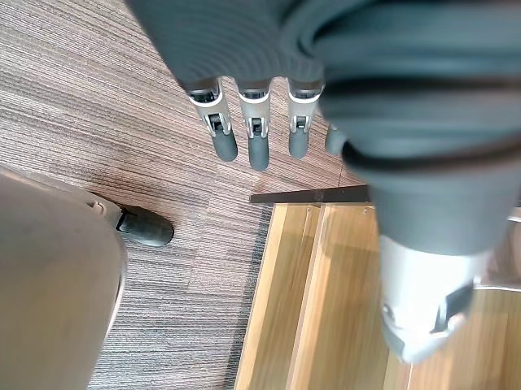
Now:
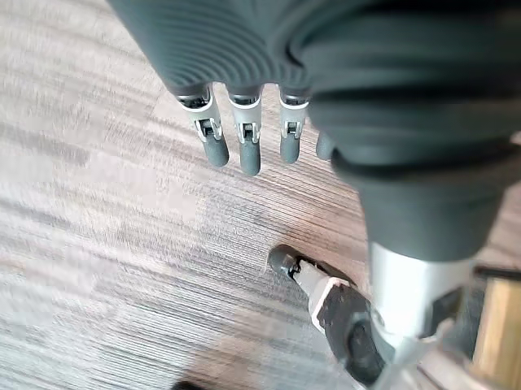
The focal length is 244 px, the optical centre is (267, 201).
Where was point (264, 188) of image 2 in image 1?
[55, 131]
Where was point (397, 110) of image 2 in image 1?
on the gripper
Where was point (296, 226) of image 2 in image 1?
[101, 171]
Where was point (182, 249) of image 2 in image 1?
out of view
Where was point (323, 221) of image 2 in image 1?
[132, 164]
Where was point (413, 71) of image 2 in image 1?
on the gripper
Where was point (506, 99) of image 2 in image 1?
on the gripper
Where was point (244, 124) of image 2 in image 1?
moved
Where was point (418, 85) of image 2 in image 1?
on the gripper
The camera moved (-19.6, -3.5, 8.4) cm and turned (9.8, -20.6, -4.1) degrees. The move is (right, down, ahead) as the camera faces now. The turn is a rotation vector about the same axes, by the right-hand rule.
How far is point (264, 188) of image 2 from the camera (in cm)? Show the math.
Match in image 1: (55, 131)
Lens distortion: small
Corrected for the turn = (55, 131) rotated by (-9.8, 20.6, 4.1) degrees = (183, 175)
Disparity in x = 183 - 264 = -81 px
Pixels from centre = 183 - 267 = -84 px
Depth = (focal length × move right - pixels from centre × move ahead) / disparity = (244 × (-19.6) - (-84) × 8.4) / (-81) = (-4782.4 - (-705.6)) / (-81) = -4076.8 / (-81) = 50.3 cm
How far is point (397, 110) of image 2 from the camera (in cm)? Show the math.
Match in image 1: it moves with the camera, so can't triangulate
Estimated depth ≈ 4.6 cm
